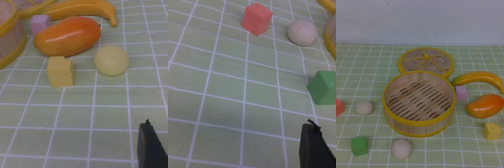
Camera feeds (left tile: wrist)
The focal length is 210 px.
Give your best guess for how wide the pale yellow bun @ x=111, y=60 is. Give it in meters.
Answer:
0.054
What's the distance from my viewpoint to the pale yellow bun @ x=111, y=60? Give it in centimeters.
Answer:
32.1
